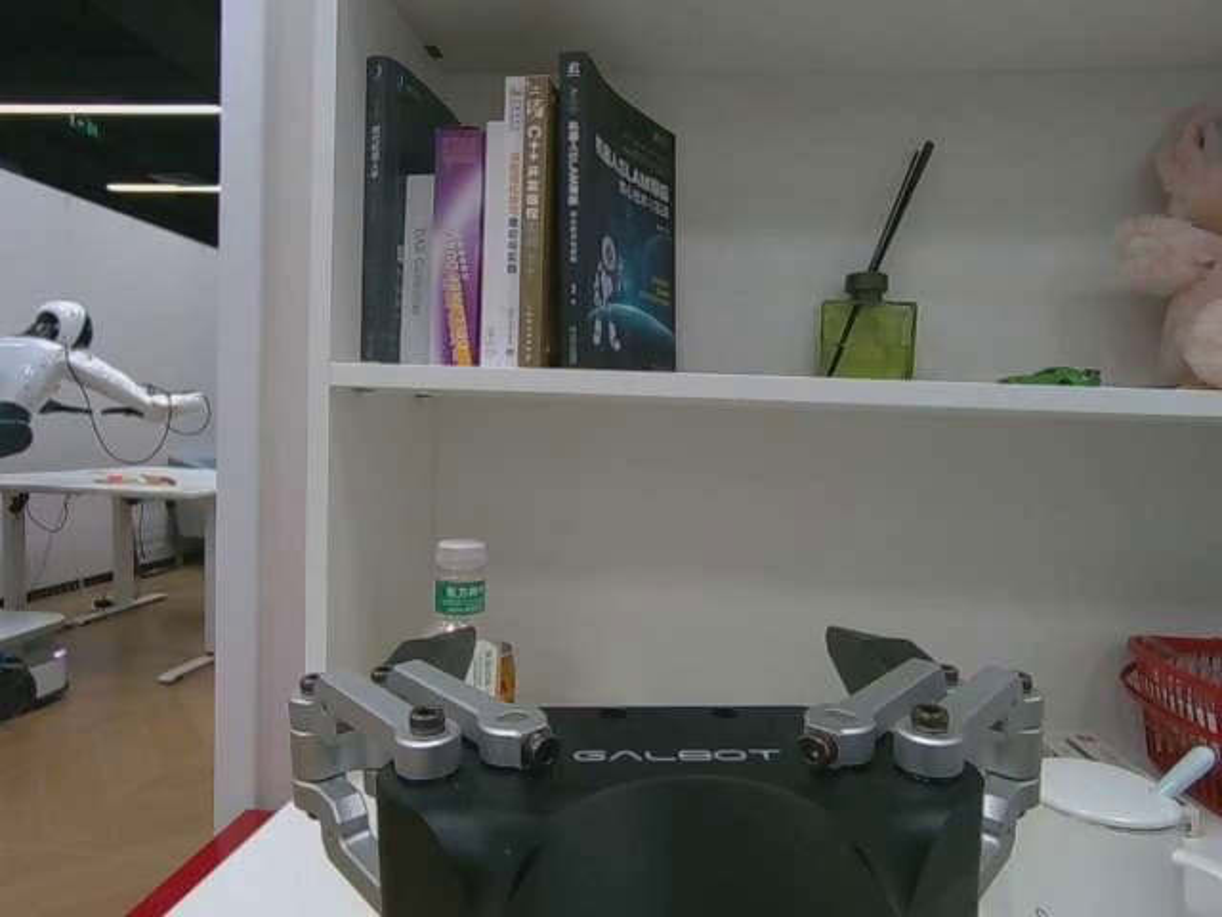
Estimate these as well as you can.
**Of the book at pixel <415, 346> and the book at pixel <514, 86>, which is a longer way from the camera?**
The book at pixel <415, 346>.

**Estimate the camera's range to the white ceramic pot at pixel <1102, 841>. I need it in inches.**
16.6 inches.

